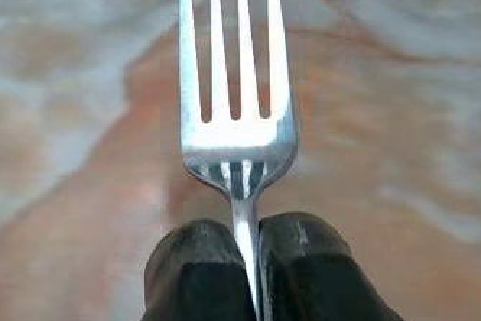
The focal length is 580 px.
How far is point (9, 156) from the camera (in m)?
0.173
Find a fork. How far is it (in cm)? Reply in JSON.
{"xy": [241, 153], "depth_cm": 11.8}
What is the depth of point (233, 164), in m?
0.118
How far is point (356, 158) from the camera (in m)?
0.172
